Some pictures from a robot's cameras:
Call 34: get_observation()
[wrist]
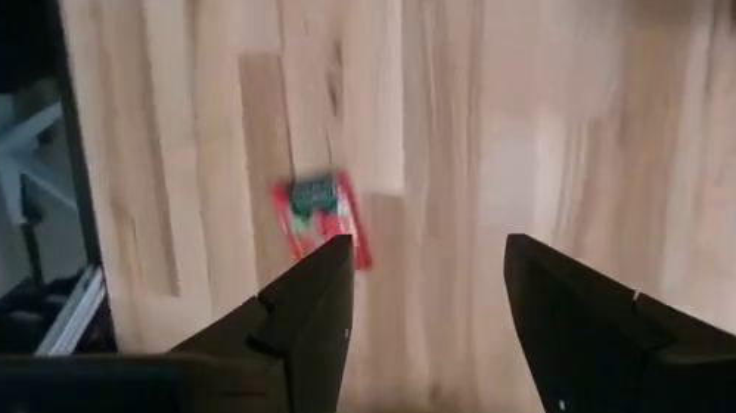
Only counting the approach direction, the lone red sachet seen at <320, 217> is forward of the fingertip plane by 0.228 metres.
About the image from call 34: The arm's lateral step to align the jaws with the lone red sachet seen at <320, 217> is 0.065 metres to the left.
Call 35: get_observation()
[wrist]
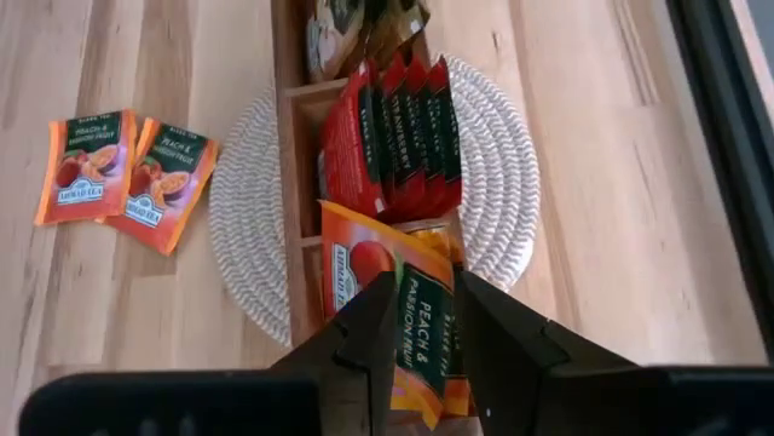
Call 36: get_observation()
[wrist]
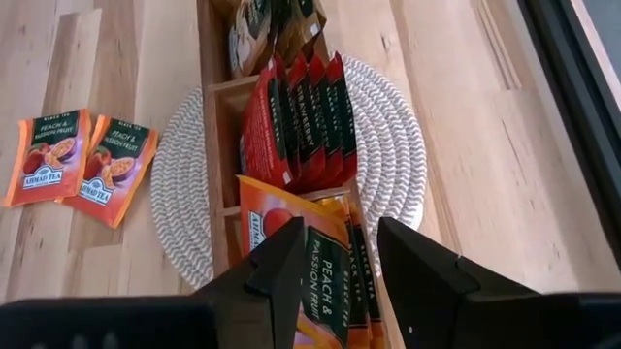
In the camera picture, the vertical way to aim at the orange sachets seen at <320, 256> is down.
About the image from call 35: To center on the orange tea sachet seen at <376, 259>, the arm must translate left.
